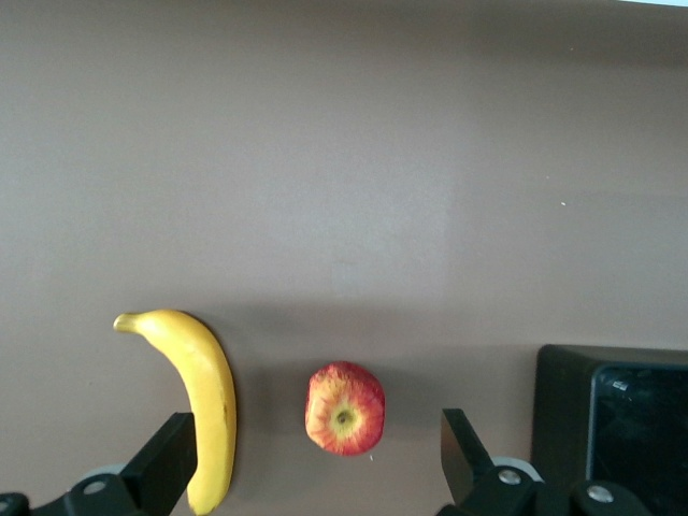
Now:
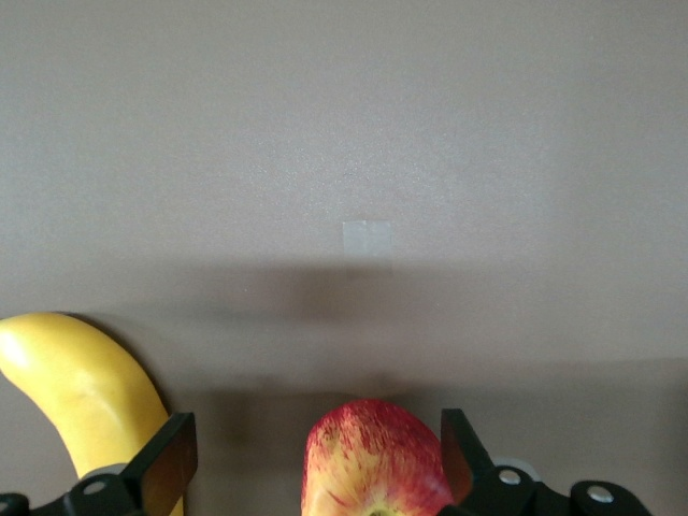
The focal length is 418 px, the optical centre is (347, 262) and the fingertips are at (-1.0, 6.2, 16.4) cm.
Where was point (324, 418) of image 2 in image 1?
[318, 369]
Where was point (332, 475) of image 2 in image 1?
[322, 390]
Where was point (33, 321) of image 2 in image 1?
[165, 314]
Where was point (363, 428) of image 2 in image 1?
[339, 370]
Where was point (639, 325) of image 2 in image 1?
[496, 326]
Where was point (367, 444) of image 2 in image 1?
[340, 376]
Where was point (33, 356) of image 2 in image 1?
[166, 331]
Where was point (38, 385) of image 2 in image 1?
[169, 346]
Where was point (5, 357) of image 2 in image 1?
[149, 331]
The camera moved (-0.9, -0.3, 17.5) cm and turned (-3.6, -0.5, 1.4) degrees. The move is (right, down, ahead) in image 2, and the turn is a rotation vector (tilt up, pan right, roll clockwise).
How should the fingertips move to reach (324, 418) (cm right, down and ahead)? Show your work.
Same point in image 1: (318, 369)
Lens distortion: small
Corrected for the turn = (318, 369) rotated by (3.6, 0.5, -1.4) degrees = (324, 342)
Parallax in y = 342 - 418 = -76 px
Pixels from centre = 342 - 262 = 80 px
Depth = (focal length · move down - pixels from centre · move ahead) / parallax = (418 · (-0.3) - 80 · 17.5) / (-76) = (-125.4 - 1400) / (-76) = -1525.4 / (-76) = 20.1 cm
Right of the camera = (x - centre x) · depth / focal length = (324 - 347) · 20.1 / 418 = -1.1 cm
Down from the camera = (y - centre y) · depth / focal length = (418 - 262) · 20.1 / 418 = 7.5 cm
From the fingertips = (right, down, depth) - fingertips = (-1.1, 7.5, 20.1) - (-1.0, 6.2, 16.4) = (-0.1, 1.3, 3.7) cm
Is that point where the fingertips would close? no
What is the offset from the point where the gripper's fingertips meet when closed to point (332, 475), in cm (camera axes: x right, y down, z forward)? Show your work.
Same point in image 1: (322, 390)
Lens distortion: small
Corrected for the turn = (322, 390) rotated by (3.6, 0.5, -1.4) degrees = (329, 362)
Parallax in y = 362 - 475 = -113 px
Pixels from centre = 362 - 262 = 100 px
Depth = (focal length · move down - pixels from centre · move ahead) / parallax = (418 · (-0.3) - 100 · 17.5) / (-113) = (-125.4 - 1750) / (-113) = -1875.4 / (-113) = 16.6 cm
Right of the camera = (x - centre x) · depth / focal length = (332 - 347) · 16.6 / 418 = -0.6 cm
Down from the camera = (y - centre y) · depth / focal length = (475 - 262) · 16.6 / 418 = 8.5 cm
From the fingertips = (right, down, depth) - fingertips = (-0.6, 8.5, 16.6) - (-1.0, 6.2, 16.4) = (0.4, 2.3, 0.2) cm
Is that point where the fingertips would close? no
